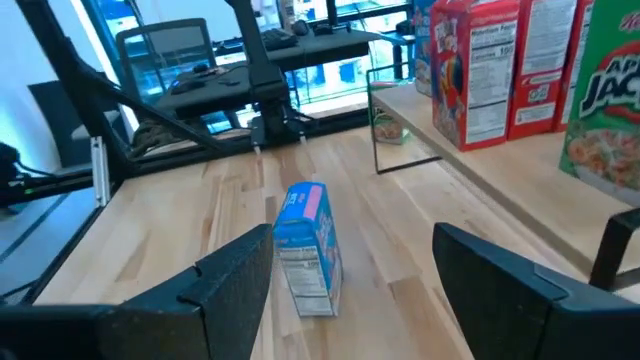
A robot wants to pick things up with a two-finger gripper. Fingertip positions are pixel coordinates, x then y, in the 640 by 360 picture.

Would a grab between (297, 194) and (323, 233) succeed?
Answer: No

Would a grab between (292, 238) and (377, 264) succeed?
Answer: No

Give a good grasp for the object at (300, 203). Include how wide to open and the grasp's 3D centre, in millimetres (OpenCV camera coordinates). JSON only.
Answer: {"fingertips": [[270, 227], [344, 224]], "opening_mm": 76, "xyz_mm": [-19, 45, 318]}

